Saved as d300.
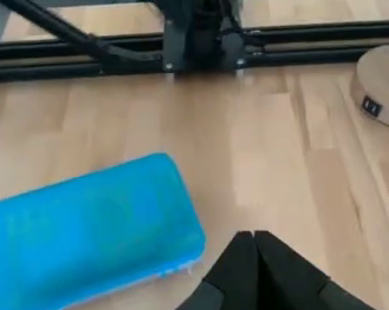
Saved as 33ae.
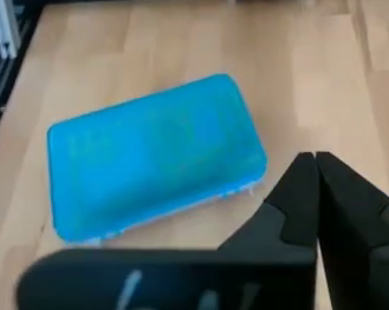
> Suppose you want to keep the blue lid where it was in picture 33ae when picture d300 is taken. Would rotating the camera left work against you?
no
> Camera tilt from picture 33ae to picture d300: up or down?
up
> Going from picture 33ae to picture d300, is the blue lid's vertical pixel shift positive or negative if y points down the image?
positive
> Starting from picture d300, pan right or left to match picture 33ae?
left
